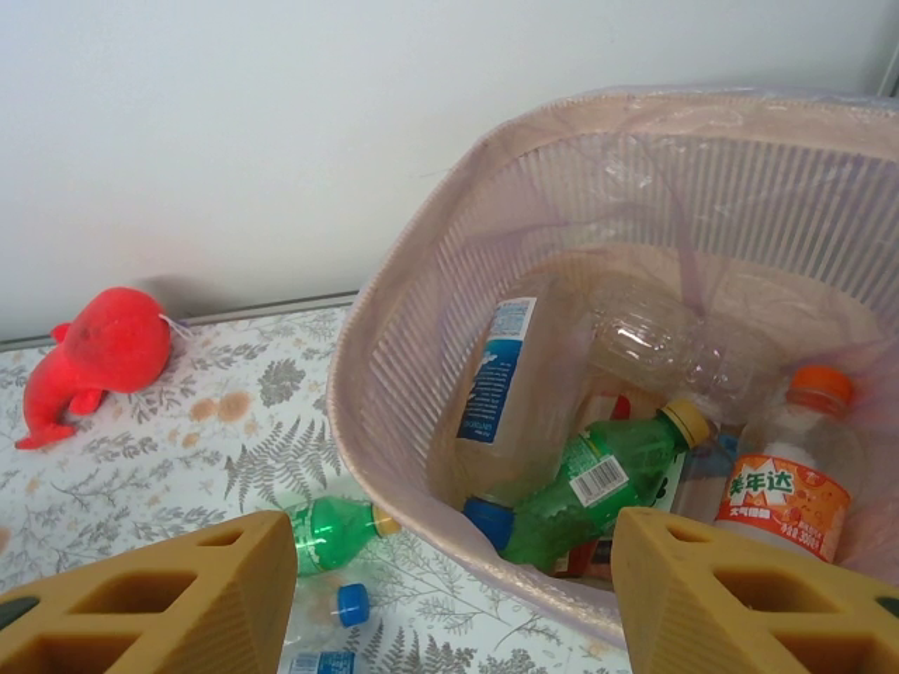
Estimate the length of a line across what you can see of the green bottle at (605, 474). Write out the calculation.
True size ≈ 14.0 cm
Edge pixels: (511, 536), (699, 413)
Size in pixels = √((699 - 511)² + (536 - 413)²) = 225 px
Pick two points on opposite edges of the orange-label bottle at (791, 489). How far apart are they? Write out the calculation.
True size ≈ 4.0 cm
Edge pixels: (775, 533), (801, 464)
Size in pixels = √((801 - 775)² + (533 - 464)²) = 74 px
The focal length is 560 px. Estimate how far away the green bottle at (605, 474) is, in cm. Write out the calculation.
Distance = focal length · true size / size in pixels = 560 · 14.0 / 225 = 34.8 cm
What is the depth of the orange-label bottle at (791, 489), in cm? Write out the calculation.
Distance = focal length · true size / size in pixels = 560 · 4.0 / 74 = 30.3 cm
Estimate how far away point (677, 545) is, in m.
0.08
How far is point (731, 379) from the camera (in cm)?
36.8
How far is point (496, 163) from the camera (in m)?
0.30
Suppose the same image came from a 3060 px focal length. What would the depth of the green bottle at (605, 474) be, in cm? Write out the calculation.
Distance = focal length · true size / size in pixels = 3060 · 14.0 / 225 = 190.4 cm
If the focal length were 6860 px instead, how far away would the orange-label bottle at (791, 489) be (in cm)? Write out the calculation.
Distance = focal length · true size / size in pixels = 6860 · 4.0 / 74 = 370.8 cm
